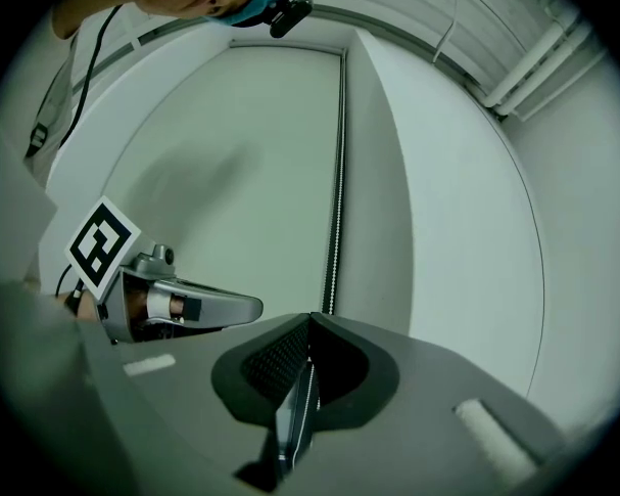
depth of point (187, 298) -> 10.6 centimeters
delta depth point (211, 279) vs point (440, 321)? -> 14.8 centimeters
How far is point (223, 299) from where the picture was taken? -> 12.5 centimeters
